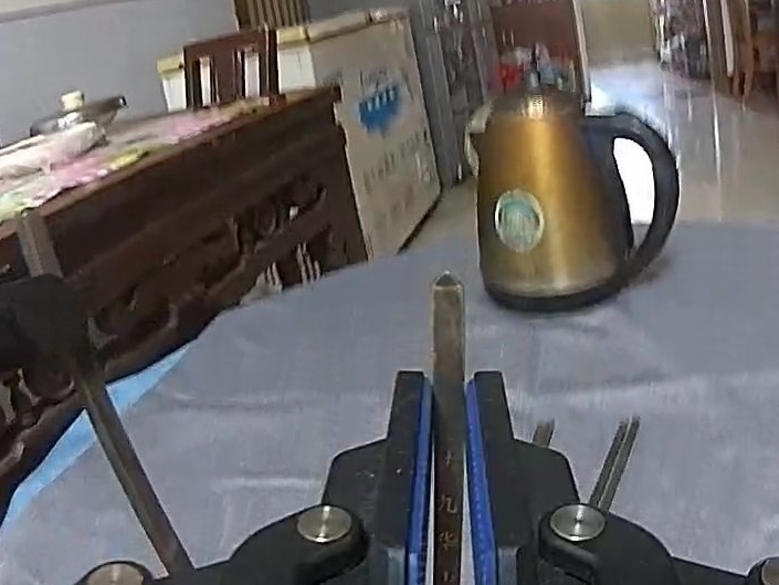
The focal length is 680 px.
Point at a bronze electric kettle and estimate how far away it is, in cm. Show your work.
Location: (559, 243)
Edge pixels: (567, 95), (587, 305)
Apparent span = √((587 − 567)² + (305 − 95)²) = 211 px
Physical span ≈ 20.2 cm
Distance = focal length × physical span / apparent span = 680 × 20.2 / 211 = 65.1 cm
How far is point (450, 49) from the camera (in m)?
3.25
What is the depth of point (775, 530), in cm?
33.4
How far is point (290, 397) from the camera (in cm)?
57.8
